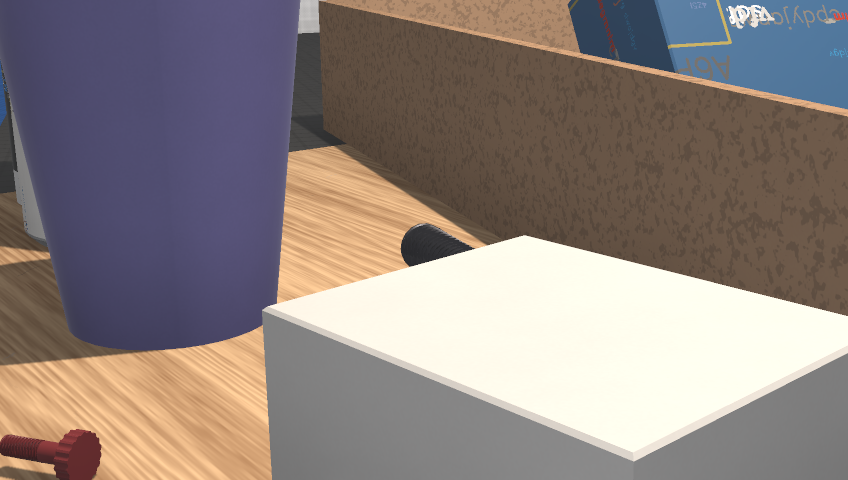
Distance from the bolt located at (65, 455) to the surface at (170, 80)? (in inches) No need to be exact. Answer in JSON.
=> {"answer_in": 4}
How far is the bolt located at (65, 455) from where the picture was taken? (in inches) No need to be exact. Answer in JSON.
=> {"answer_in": 10}
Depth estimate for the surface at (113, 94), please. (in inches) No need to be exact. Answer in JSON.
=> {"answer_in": 12}
